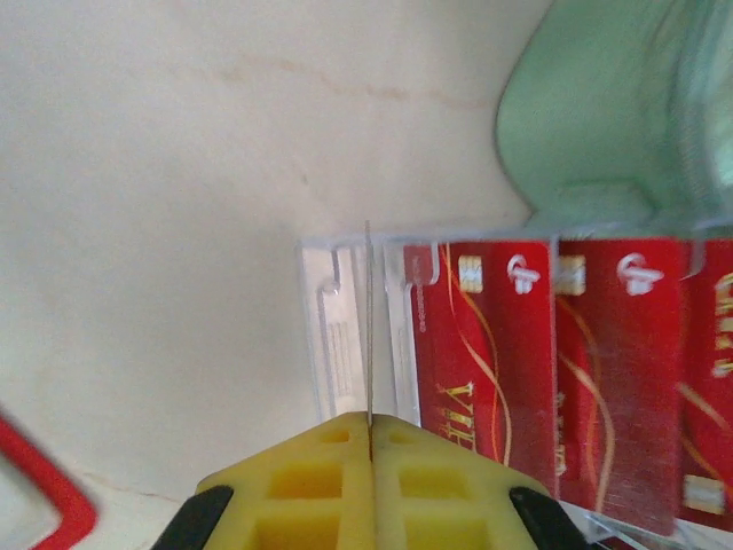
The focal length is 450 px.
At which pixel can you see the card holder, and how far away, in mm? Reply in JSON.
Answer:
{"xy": [46, 494], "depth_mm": 154}

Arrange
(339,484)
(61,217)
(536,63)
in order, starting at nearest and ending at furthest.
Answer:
1. (339,484)
2. (61,217)
3. (536,63)

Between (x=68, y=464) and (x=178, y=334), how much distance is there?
5.8cm

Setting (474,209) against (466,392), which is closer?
(466,392)

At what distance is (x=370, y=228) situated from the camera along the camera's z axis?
180mm

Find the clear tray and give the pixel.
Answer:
[339, 332]

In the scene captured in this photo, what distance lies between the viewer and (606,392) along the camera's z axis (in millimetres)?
127

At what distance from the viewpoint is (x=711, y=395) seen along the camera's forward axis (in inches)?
4.59

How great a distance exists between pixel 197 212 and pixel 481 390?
114 mm

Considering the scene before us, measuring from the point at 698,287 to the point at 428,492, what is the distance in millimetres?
91

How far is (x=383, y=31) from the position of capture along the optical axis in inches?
6.73

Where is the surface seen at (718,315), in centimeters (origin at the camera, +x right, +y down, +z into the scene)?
(9.0, 1.0, 11.3)

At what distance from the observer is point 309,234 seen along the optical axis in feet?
0.565

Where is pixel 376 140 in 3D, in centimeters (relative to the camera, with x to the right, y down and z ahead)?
(0.5, -5.3, 17.6)

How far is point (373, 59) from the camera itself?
17.1 centimetres

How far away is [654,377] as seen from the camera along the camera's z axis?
119 millimetres

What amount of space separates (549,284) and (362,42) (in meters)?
0.113

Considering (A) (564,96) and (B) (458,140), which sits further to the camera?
(B) (458,140)

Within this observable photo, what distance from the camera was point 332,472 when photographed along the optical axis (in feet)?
0.235
